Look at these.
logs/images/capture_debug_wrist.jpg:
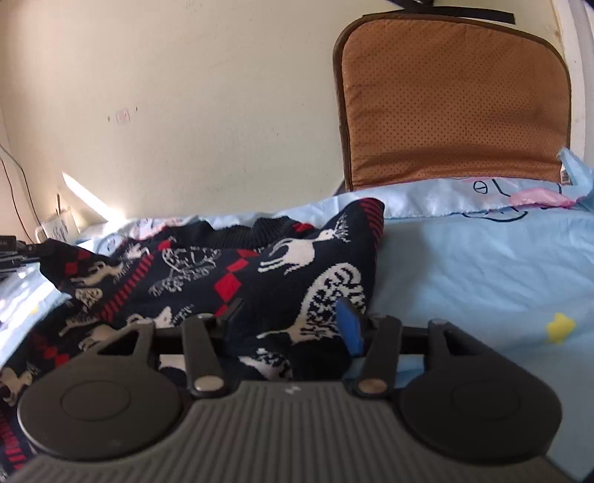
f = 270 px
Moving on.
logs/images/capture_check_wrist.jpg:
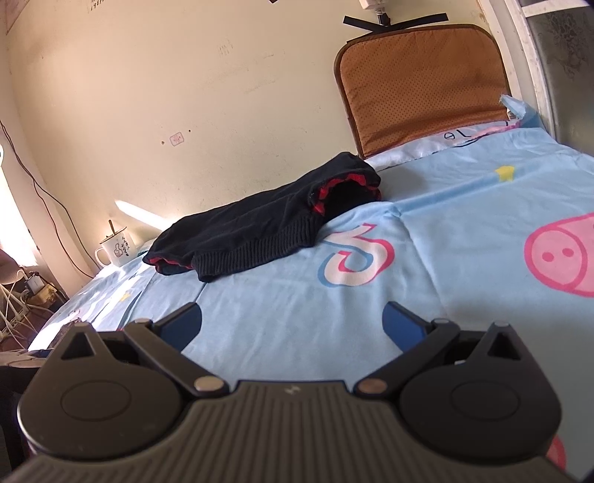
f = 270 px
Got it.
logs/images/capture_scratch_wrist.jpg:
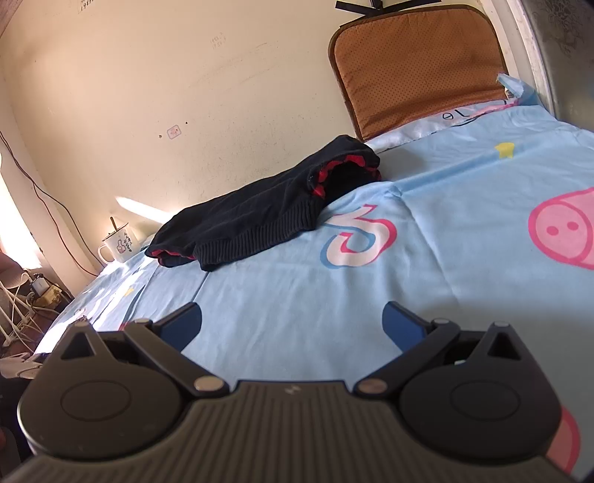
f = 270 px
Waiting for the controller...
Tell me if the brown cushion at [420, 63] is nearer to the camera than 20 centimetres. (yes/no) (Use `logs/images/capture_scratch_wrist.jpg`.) No
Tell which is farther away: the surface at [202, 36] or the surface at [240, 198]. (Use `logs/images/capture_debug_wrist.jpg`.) The surface at [240, 198]
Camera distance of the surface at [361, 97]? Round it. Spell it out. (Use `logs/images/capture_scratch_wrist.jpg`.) Forty-six centimetres
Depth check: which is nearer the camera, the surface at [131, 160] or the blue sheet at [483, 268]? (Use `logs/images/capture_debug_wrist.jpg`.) The blue sheet at [483, 268]
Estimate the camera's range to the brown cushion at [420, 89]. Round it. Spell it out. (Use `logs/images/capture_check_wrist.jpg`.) Forty-three centimetres
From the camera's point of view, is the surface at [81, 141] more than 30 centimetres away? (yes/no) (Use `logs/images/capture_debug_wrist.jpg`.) Yes
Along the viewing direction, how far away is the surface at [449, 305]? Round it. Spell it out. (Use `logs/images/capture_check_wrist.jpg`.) Sixteen centimetres
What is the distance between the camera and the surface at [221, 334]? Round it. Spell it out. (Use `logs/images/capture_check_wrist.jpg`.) Twenty-three centimetres
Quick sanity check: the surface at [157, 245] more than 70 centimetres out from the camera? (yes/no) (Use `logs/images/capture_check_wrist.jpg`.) No
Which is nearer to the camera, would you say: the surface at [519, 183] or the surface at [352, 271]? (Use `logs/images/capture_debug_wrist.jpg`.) The surface at [352, 271]
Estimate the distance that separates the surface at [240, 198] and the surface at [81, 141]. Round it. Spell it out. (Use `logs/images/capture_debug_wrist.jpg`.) Forty centimetres
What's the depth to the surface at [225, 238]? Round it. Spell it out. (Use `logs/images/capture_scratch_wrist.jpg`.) Thirty-six centimetres
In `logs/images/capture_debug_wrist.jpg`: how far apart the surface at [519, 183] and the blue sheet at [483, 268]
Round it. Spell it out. Nineteen centimetres
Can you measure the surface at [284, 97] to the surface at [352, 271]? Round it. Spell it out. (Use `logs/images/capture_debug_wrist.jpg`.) Twenty-seven centimetres
